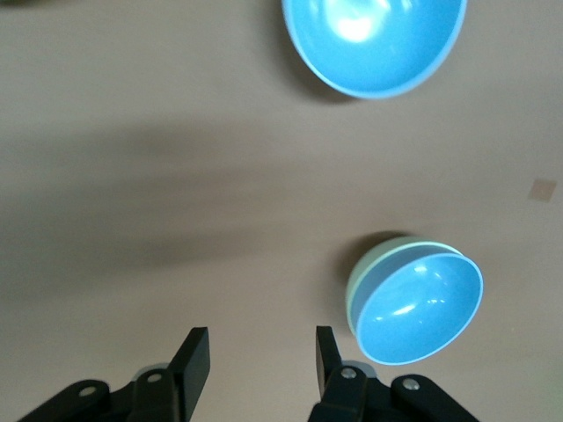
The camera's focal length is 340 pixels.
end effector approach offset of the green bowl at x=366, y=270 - 15.9cm
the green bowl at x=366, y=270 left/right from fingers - 8.8cm to the right
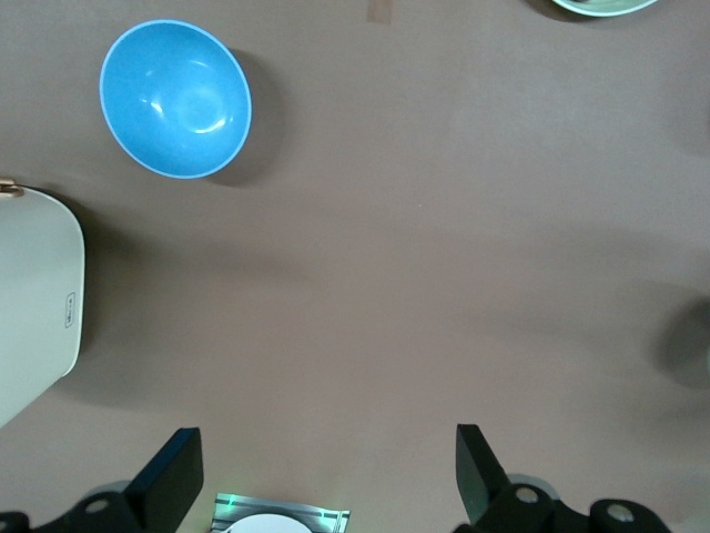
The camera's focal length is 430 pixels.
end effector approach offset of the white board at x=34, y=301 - 23.9cm
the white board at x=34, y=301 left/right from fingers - 29.5cm to the left
